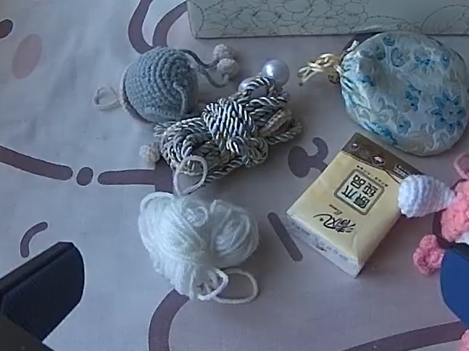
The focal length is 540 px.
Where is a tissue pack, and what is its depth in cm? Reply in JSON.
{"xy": [351, 206], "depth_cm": 30.7}
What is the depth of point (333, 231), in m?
0.299
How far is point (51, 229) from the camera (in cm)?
33.0
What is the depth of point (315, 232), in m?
0.301
